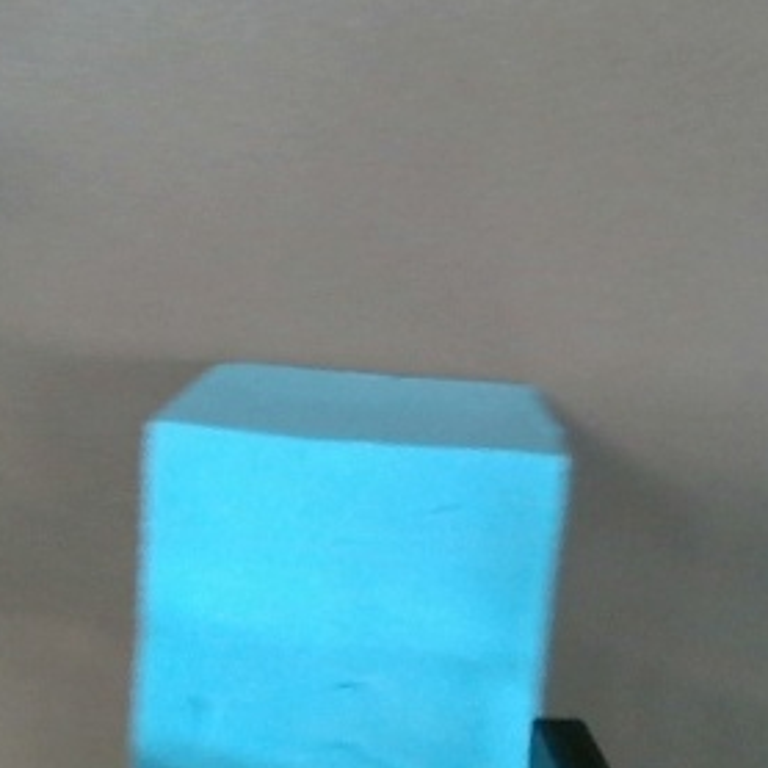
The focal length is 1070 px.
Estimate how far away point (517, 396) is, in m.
0.202
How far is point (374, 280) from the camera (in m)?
0.211
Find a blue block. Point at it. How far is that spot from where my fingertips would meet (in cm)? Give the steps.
Where the fingertips would meet: pixel (226, 741), depth ≈ 16.4 cm
Blue block: pixel (349, 529), depth ≈ 15.8 cm
Ahead = object depth - fingertip depth = 15.8 - 16.4 = -0.6 cm
Right of the fingertips ≈ 1.9 cm
Down from the fingertips ≈ -3.4 cm
Total distance = √(ahead² + right² + down²) = √((-0.6)² + 1.9² + (-3.4)²) = 3.9 cm
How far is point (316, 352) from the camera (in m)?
0.214
